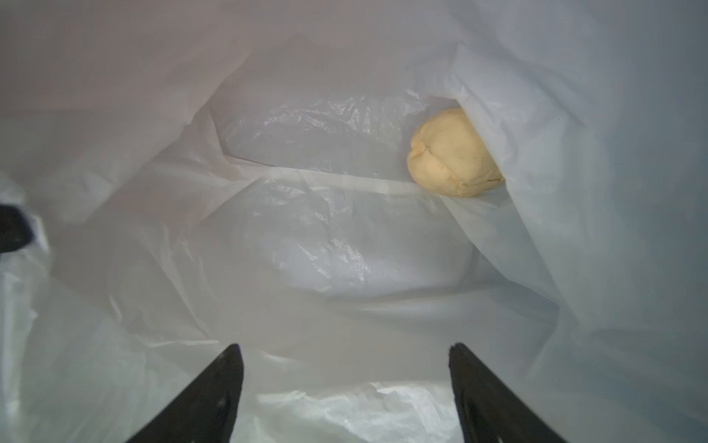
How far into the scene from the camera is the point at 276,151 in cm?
28.0

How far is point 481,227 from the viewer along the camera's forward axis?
0.23m

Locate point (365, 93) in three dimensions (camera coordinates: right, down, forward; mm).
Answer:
(21, -125, 269)

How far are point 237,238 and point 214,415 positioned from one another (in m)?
0.22

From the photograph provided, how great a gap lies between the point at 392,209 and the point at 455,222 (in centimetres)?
6.2

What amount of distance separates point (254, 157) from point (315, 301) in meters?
0.16

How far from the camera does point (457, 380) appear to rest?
0.09m

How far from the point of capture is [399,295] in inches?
9.44

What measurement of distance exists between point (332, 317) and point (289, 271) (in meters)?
0.06

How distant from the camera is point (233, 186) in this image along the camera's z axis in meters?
0.28

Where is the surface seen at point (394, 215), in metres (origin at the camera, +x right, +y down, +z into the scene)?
(0.047, -0.002, 0.249)

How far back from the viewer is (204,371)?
77 millimetres

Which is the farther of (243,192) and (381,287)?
(243,192)

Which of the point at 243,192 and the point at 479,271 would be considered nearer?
the point at 479,271

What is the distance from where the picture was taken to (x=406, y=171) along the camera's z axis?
0.25m

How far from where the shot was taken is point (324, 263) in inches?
10.08

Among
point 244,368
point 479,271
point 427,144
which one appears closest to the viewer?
point 427,144

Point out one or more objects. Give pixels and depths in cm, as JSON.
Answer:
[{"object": "cream fruit", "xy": [454, 154], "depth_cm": 18.8}]
